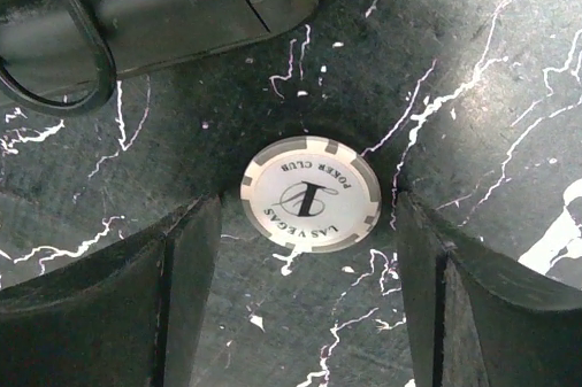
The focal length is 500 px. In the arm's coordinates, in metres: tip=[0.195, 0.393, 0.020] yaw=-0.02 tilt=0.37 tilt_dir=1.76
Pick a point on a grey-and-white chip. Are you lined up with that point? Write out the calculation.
Grey-and-white chip: pixel (311, 193)
Spot straight below the gripper: (304, 202)
Offset right in the image ≈ 0.002 m
Offset up in the image ≈ 0.004 m
Image right, in the arm's axes = (cos(yaw), sin(yaw)) = (cos(-0.02), sin(-0.02)) = (1.000, -0.020)
Image up, in the arm's axes = (-sin(yaw), cos(yaw)) = (0.020, 1.000)
Move = offset right * image right + offset up * image up = 0.002 * (1.000, -0.020) + 0.004 * (0.020, 1.000) = (0.002, 0.004) m
New position = tip + move = (0.195, 0.393) + (0.002, 0.004) = (0.197, 0.397) m
Distance to move = sqrt(0.002^2 + 0.004^2) = 0.004 m
Lined up (within 0.02 m)? 0.004 < 0.02, so yes
